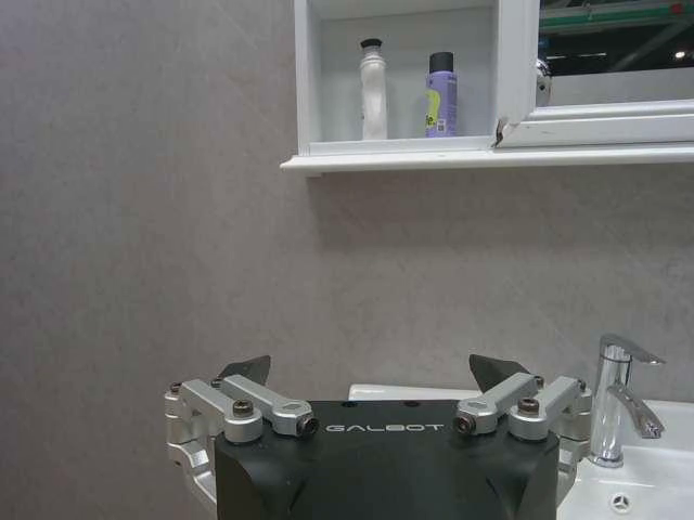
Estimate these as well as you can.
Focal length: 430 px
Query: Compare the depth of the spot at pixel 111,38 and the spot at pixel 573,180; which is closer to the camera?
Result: spot at pixel 573,180
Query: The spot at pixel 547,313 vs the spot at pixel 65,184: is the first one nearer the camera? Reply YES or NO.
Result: YES.
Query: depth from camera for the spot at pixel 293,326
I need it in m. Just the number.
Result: 0.750
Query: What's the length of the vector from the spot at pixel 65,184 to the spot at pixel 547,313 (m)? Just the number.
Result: 0.882
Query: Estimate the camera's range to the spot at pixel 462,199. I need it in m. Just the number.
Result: 0.668
